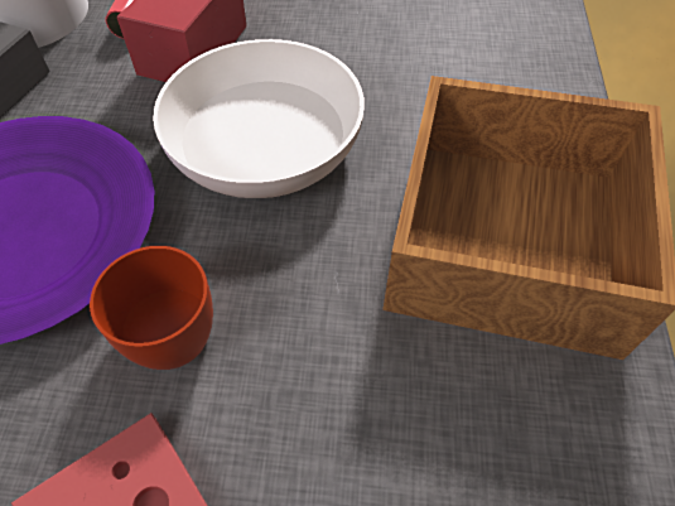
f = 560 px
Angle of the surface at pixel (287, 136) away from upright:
90°
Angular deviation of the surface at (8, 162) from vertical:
62°
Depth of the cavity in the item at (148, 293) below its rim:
2.9 centimeters
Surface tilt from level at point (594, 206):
0°
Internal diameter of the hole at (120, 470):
0.7 centimeters
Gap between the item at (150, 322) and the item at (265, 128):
4.9 centimeters
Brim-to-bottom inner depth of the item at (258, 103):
2.1 centimeters
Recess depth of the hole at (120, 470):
0.5 centimeters
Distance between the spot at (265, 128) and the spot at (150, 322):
13.5 centimeters
